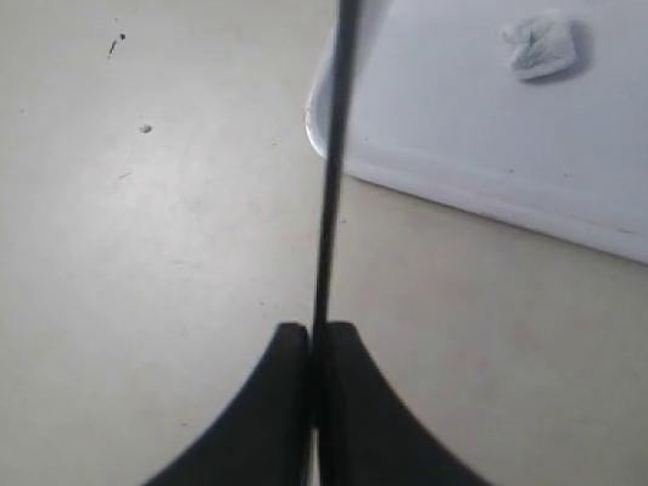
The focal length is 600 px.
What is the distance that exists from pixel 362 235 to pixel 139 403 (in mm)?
128

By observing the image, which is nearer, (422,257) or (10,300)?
(422,257)

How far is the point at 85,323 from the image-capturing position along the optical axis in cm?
30.0

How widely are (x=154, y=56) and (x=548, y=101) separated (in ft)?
0.666

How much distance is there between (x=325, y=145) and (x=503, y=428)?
0.130 meters

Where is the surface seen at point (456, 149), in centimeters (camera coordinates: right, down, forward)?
(5.3, -3.8, 24.1)

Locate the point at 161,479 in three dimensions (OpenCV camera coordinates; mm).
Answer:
(-18, 26, 69)

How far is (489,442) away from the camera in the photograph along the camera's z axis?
217 mm

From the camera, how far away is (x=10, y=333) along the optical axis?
12.60 inches

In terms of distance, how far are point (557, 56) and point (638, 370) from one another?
0.378 feet

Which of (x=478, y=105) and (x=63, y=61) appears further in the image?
(x=63, y=61)

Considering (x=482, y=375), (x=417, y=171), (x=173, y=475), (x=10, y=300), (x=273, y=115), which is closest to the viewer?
(x=173, y=475)

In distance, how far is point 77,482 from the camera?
0.284 meters

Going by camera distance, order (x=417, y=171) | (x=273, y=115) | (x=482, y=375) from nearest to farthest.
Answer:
(x=482, y=375) < (x=417, y=171) < (x=273, y=115)

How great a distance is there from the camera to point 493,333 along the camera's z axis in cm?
22.3

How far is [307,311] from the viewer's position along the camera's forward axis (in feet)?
0.834

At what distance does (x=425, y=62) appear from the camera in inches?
9.95

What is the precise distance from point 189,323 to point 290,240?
2.41 inches

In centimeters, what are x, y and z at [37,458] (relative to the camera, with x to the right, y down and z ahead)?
(-13.7, 10.3, 29.6)

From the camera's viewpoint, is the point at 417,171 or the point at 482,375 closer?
the point at 482,375

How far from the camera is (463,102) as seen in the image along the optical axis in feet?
0.797

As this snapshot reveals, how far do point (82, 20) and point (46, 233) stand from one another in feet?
0.417

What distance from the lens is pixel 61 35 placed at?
350 mm
